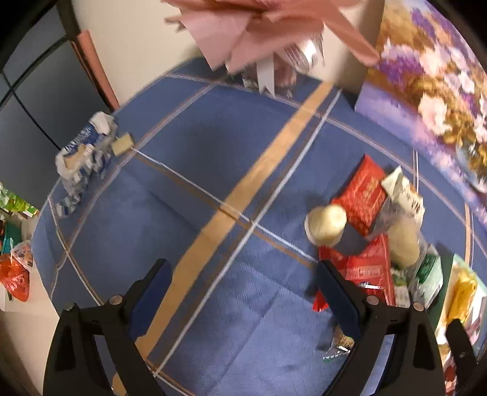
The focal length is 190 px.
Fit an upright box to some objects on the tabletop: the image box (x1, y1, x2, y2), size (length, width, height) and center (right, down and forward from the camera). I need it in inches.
1. cream colored round candy: [305, 204, 347, 247], [1.4, 1.4, 1.4], [3.3, 1.1, 7.0] in

